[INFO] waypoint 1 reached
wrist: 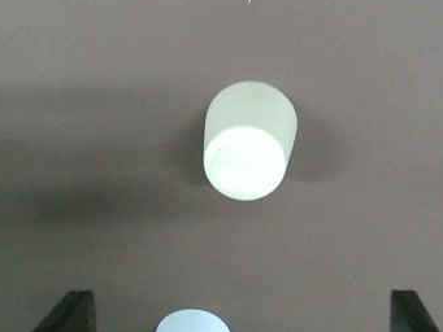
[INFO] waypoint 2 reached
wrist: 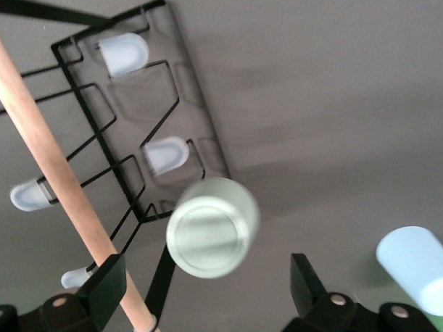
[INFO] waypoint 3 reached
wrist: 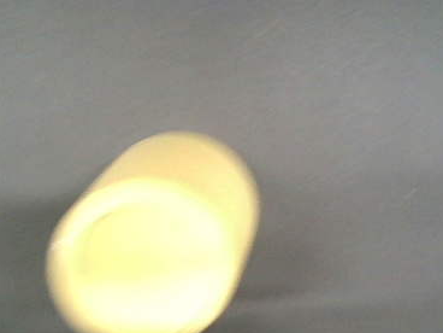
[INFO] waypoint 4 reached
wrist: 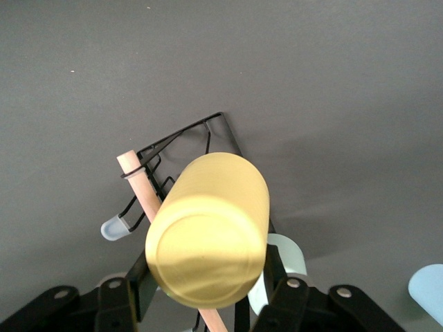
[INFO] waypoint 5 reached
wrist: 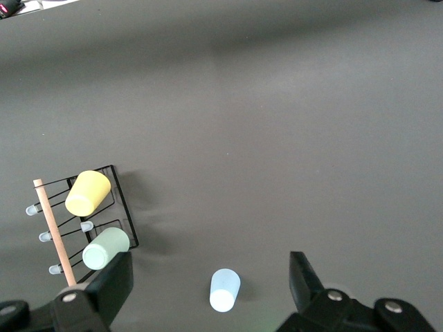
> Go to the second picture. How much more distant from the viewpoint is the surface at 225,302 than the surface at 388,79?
Something like 12.9 cm.
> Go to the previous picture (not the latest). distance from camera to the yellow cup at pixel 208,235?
Depth: 12.5 cm.
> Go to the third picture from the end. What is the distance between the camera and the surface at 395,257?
It's roughly 23.6 cm from the lens.
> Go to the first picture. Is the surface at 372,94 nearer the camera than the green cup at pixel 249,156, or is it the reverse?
The green cup at pixel 249,156.
